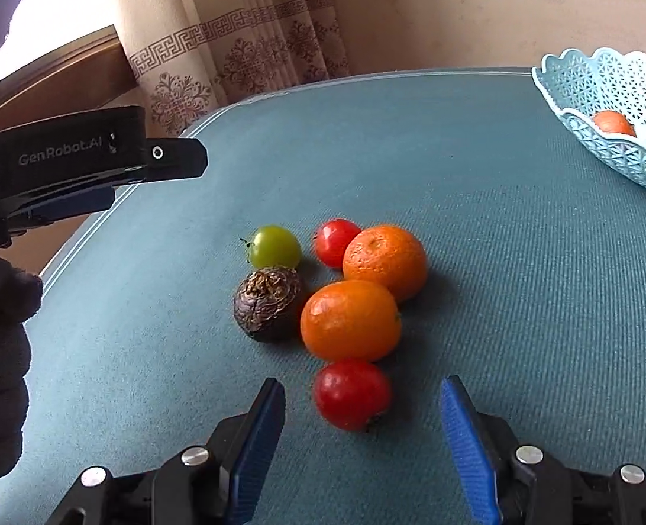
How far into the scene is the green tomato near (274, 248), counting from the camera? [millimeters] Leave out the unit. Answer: 199
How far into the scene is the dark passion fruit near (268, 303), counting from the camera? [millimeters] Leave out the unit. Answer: 171
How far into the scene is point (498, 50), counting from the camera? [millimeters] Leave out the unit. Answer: 1082
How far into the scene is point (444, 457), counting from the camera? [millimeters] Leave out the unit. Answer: 113
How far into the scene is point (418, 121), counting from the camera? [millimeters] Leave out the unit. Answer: 324
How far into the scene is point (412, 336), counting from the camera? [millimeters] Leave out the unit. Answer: 157
